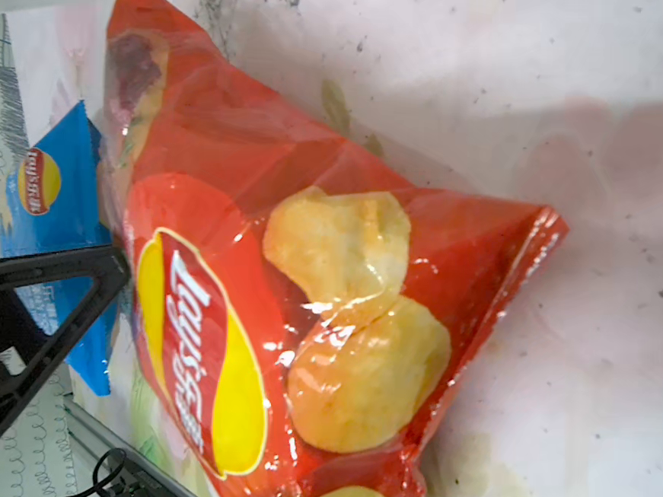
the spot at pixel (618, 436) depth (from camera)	13.2 cm
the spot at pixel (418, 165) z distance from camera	17.3 cm
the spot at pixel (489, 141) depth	15.1 cm
